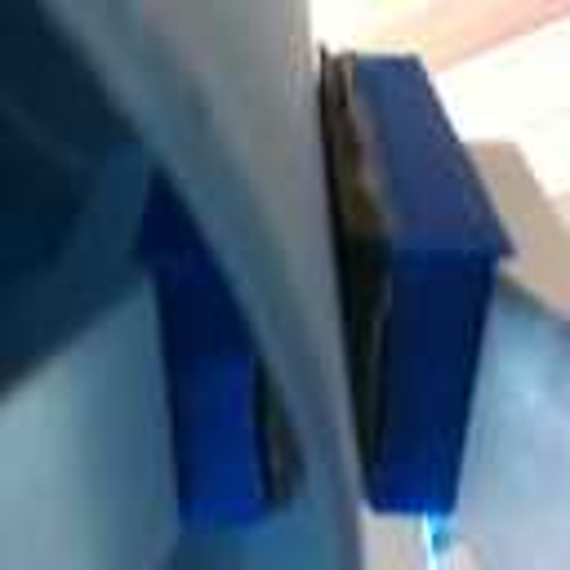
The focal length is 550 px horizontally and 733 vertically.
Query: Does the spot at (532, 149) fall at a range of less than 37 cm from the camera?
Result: yes
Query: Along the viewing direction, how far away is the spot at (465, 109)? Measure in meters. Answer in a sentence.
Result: The estimated depth of the spot at (465, 109) from the camera is 0.261 m.
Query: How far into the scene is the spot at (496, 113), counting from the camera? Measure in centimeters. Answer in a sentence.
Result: In this image, the depth of the spot at (496, 113) is roughly 26.3 cm.
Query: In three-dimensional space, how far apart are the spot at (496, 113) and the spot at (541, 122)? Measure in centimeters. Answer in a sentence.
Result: The direct distance between the spot at (496, 113) and the spot at (541, 122) works out to 2.2 cm.
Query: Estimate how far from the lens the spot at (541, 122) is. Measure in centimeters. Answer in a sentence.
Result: Seen from the camera, the spot at (541, 122) lies at a depth of 26.5 cm.
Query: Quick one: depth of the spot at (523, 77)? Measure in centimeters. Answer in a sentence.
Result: Looking through the camera, the spot at (523, 77) is about 25.4 cm away.
